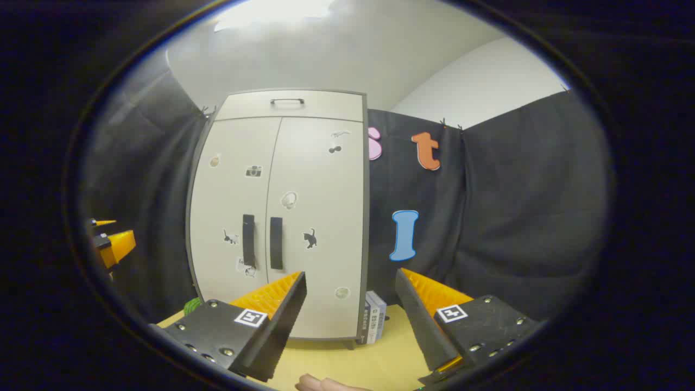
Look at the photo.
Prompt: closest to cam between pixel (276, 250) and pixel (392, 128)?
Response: Pixel (276, 250)

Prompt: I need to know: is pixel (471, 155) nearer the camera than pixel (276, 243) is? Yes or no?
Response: No

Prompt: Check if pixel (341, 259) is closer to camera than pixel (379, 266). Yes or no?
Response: Yes

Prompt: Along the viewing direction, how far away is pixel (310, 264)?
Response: ~42.1 centimetres

